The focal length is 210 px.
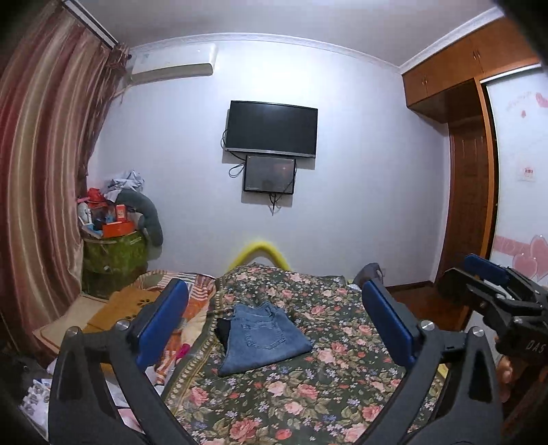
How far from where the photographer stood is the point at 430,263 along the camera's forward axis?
6.678ft

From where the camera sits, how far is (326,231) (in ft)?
5.88

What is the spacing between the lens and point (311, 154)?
1.61m

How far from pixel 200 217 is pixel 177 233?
0.836ft

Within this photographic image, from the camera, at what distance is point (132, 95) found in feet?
4.57

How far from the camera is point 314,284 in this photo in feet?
3.11

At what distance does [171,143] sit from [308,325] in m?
1.66

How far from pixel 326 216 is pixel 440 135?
1.85 meters

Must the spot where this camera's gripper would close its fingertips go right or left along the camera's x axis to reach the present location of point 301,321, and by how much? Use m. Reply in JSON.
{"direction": "right", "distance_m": 0.087}

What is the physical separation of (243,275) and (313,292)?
32.8 cm

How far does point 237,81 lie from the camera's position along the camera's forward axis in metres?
1.51

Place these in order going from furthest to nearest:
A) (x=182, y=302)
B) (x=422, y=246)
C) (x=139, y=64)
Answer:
1. (x=422, y=246)
2. (x=139, y=64)
3. (x=182, y=302)

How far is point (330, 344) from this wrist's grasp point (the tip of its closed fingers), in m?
0.53

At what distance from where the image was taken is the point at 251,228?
1711 mm

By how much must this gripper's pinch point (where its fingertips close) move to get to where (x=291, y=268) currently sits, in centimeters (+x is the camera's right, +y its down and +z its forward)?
(13.9, 38.0, 167.3)

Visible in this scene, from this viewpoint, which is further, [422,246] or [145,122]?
[422,246]

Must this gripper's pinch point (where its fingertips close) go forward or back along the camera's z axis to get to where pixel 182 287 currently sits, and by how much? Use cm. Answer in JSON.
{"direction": "back", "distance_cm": 2.5}

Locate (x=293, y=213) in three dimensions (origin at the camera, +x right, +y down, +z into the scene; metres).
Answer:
(0.148, -0.062, 1.734)

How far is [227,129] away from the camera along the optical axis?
1508 mm

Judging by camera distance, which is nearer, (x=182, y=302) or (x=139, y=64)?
(x=182, y=302)

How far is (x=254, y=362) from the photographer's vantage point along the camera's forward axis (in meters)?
0.44

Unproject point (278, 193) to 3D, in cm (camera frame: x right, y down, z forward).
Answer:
(2.5, -21.8, 163.1)

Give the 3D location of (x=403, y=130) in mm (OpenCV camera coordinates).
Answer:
(1321, -937, 1739)

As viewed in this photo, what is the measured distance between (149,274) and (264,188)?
102.4cm

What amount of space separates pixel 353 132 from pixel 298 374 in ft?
6.09

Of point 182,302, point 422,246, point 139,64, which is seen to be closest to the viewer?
point 182,302

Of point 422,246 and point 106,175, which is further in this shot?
point 422,246
